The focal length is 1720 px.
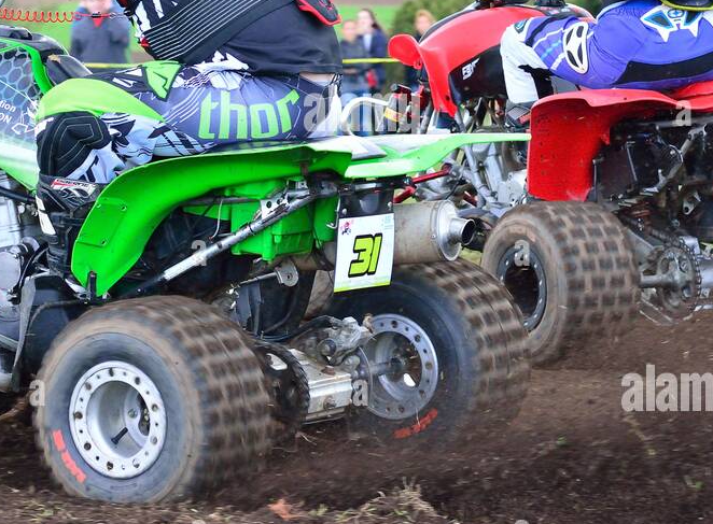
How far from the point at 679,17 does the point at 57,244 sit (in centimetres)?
308

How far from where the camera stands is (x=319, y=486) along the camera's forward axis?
5274 mm

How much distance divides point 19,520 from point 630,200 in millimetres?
3597

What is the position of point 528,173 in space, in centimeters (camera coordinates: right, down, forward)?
(75, -39, 752)

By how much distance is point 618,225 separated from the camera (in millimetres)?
7074

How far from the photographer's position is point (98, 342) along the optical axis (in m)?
4.99

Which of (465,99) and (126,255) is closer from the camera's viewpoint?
(126,255)

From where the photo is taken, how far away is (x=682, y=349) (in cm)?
741

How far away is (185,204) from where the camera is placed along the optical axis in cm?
531

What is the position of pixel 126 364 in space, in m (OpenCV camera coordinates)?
(-0.66, 0.29, 4.96)

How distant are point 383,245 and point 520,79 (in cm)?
265

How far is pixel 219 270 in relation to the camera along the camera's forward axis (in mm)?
5445

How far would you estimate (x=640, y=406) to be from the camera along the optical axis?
20.8 feet

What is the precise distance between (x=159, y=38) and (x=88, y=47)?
8.25 m

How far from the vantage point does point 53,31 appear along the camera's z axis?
64.5ft

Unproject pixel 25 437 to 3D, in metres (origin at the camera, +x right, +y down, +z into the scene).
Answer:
(-1.20, 0.63, 6.28)

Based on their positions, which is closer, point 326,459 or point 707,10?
point 326,459

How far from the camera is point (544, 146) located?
742 cm

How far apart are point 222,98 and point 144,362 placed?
89cm

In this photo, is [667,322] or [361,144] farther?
[667,322]

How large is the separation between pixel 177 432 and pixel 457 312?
1093mm
